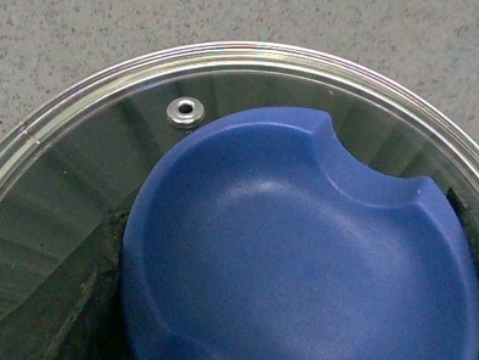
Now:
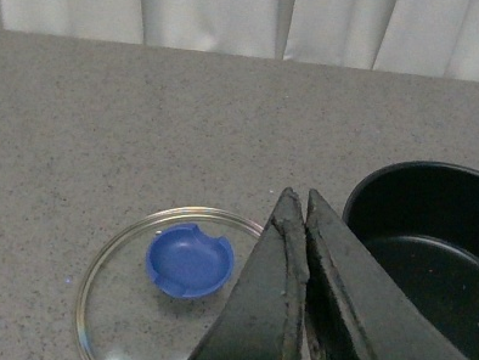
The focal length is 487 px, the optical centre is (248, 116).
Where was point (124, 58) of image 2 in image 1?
out of view
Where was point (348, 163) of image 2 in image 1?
[111, 42]
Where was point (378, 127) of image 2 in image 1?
out of view
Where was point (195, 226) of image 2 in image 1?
out of view
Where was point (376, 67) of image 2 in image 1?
out of view
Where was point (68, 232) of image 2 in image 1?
out of view
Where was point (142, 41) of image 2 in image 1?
out of view
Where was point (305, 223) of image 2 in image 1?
on the gripper
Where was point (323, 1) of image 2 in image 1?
out of view
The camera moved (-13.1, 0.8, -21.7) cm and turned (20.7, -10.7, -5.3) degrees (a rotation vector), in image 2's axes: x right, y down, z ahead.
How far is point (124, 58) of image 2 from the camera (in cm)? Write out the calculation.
In image 1: out of view, so can't triangulate
Estimated depth ≈ 64.1 cm
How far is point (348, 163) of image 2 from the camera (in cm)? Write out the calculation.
In image 1: (111, 42)
Lens distortion: small
Corrected for the turn = (111, 42) rotated by (-20.7, 10.7, 5.3) degrees = (204, 212)
Parallax in x = 204 - 348 = -144 px
Pixels from centre = 204 - 248 = -44 px
Depth = (focal length * move right - pixels from centre * move ahead) / parallax = (487 * (-13.1) - (-44) * (-21.7)) / (-144) = (-6379.7 - 954.8) / (-144) = -7334.5 / (-144) = 50.9 cm
